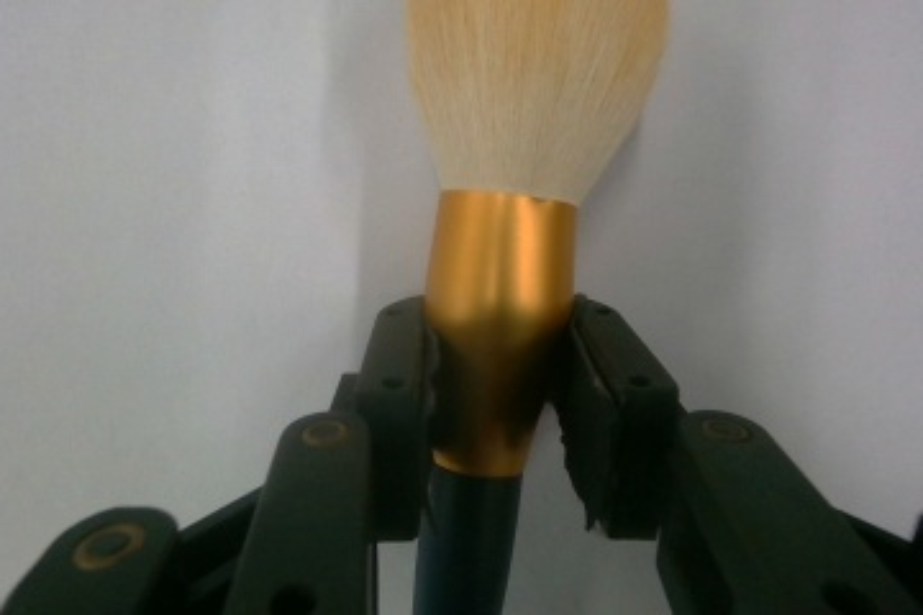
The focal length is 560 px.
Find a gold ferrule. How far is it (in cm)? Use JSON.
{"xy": [498, 280], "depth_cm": 7.7}
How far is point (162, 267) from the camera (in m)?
0.108
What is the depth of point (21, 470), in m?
0.107
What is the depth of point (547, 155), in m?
0.074
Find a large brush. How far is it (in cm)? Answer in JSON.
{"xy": [534, 70], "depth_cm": 7.0}
